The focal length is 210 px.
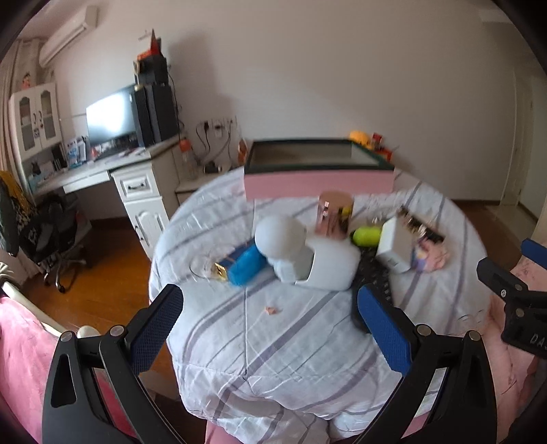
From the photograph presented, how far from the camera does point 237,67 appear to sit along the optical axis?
1.09 metres

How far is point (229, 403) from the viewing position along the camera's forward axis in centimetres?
13.6

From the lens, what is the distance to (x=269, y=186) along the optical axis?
0.35 m

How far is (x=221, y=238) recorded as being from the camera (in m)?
0.28

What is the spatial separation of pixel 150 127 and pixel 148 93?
0.690ft

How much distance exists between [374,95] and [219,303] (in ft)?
5.33

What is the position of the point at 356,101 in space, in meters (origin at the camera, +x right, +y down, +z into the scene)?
(0.623, -0.869, 1.207)

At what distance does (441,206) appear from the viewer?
1.001ft

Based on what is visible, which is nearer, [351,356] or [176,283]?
[351,356]

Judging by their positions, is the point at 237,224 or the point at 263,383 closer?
the point at 263,383

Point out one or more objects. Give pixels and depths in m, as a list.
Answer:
- rose-gold can [333,213]: 0.247 m
- white round-headed gadget [304,253]: 0.187 m
- open pink box [318,183]: 0.350 m
- white box [393,246]: 0.186 m
- blue cylinder [244,265]: 0.210 m
- striped white cloth [291,342]: 0.151 m

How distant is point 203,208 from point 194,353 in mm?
241

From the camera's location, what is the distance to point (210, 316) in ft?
0.58

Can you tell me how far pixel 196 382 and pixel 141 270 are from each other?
1.35 metres

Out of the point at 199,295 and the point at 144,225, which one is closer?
the point at 199,295

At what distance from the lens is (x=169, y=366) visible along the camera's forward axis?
0.72 meters

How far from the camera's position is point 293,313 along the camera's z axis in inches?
6.84

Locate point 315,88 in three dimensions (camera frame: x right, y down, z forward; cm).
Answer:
(31.3, -91.4, 117.6)
